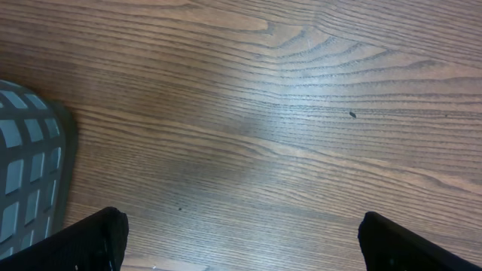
Relative to the gripper, the grey basket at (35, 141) is on the left.
Ignoring sideways offset, the grey basket is ahead of the fingertips along the gripper's pointing direction by 3.6 inches.
